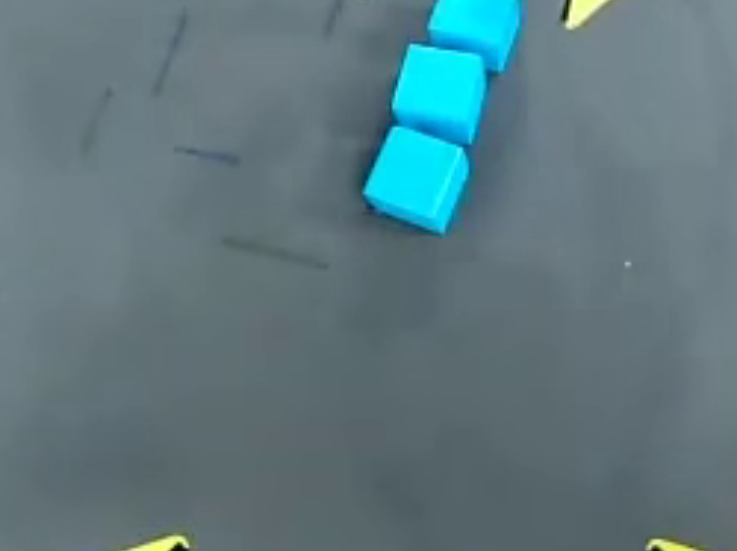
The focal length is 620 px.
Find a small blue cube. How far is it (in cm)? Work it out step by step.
Position in the image: (417, 184)
Edge pixels: (374, 162), (462, 197)
Span in the image = sqrt((462 - 374)^2 + (197 - 162)^2) = 95 px
Physical span ≈ 3.6 cm
Depth = focal length * physical span / span in the image = 620 * 3.6 / 95 = 23.5 cm
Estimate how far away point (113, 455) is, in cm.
27.5
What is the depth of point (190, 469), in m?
0.268
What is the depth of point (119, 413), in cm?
27.6
